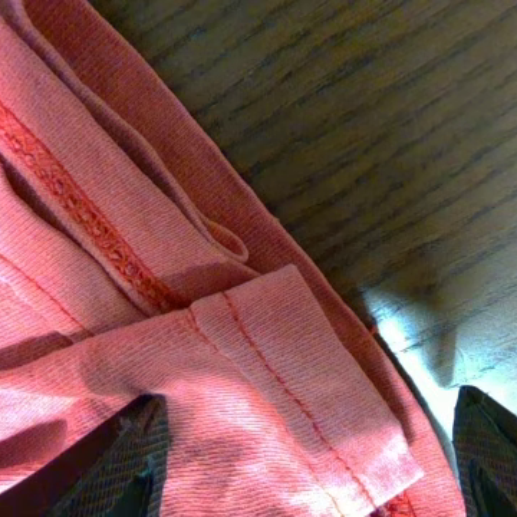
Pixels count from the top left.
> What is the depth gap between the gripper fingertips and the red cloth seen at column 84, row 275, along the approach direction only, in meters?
0.006 m.
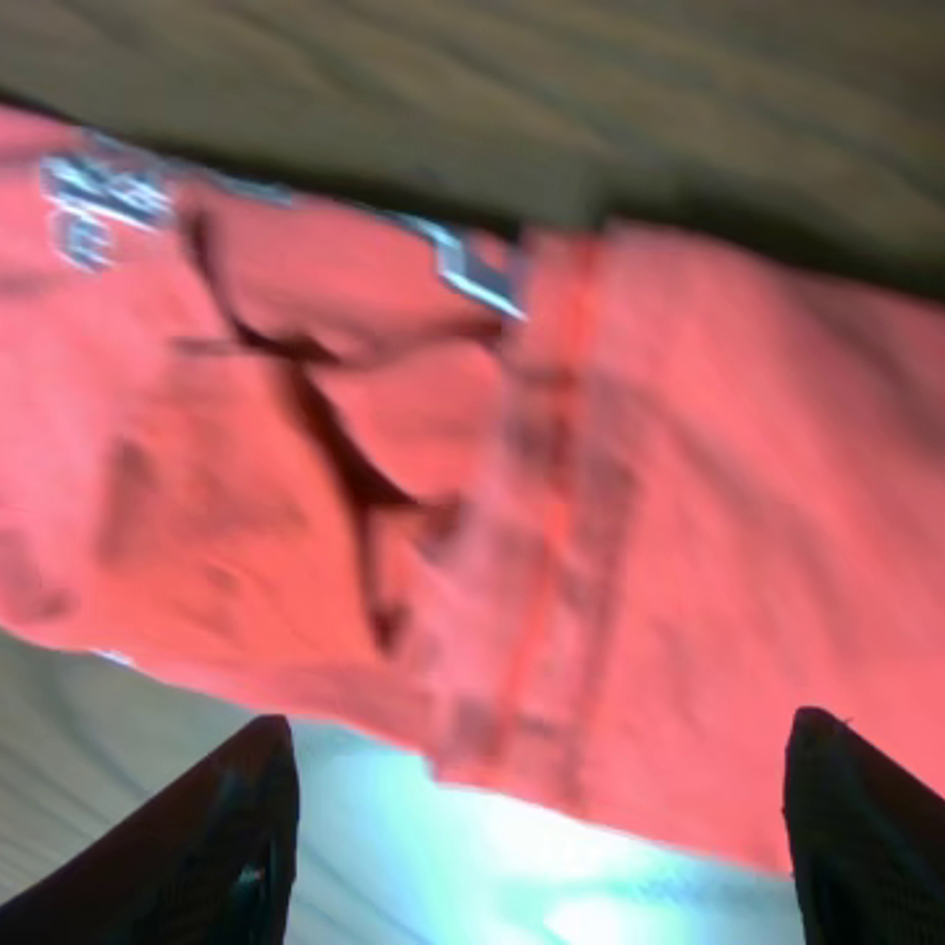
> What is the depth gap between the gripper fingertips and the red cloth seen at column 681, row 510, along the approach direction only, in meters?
0.121 m.
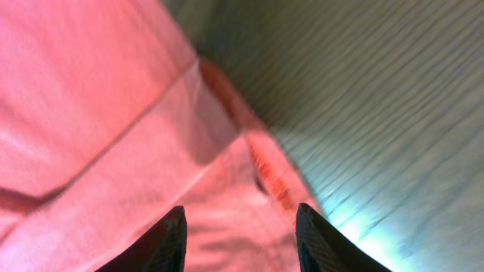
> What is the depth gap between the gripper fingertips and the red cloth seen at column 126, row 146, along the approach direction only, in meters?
0.071 m.
